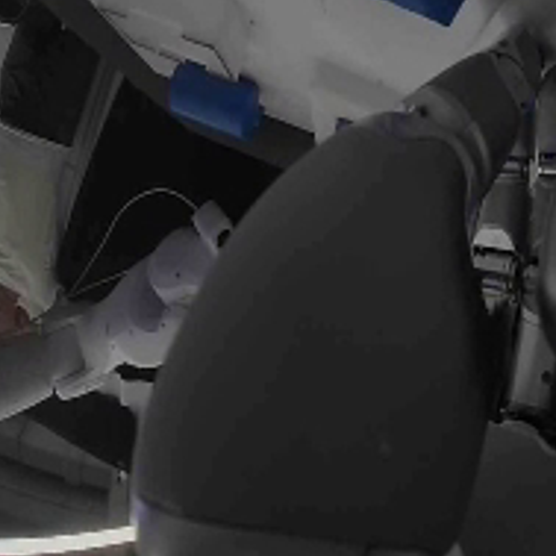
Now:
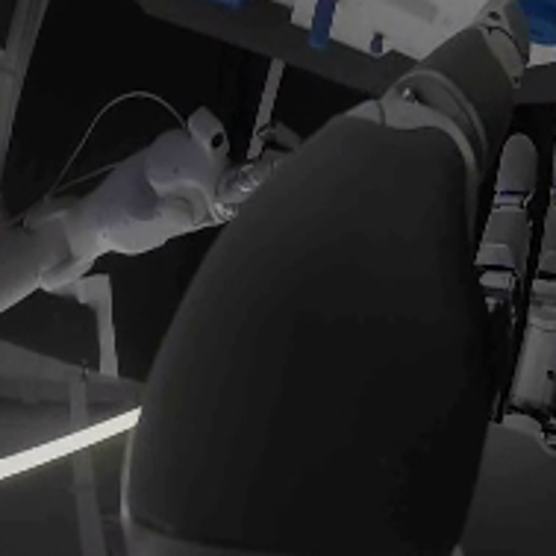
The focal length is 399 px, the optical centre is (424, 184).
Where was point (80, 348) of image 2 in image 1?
[118, 450]
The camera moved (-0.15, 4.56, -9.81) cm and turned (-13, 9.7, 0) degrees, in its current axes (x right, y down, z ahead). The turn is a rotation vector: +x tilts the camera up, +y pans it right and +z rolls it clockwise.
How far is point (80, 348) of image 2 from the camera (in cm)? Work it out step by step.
Same point in image 1: (118, 450)
Lens distortion: too large to triangulate
Estimated depth: about 109.2 cm
